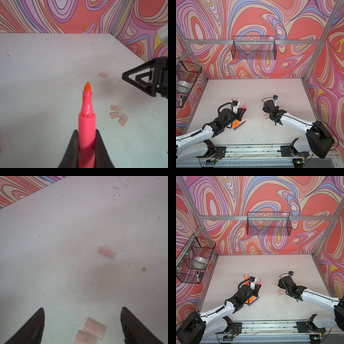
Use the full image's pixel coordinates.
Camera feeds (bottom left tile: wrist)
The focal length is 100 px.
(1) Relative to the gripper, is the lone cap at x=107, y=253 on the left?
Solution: No.
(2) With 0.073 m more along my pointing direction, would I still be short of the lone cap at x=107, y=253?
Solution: Yes.
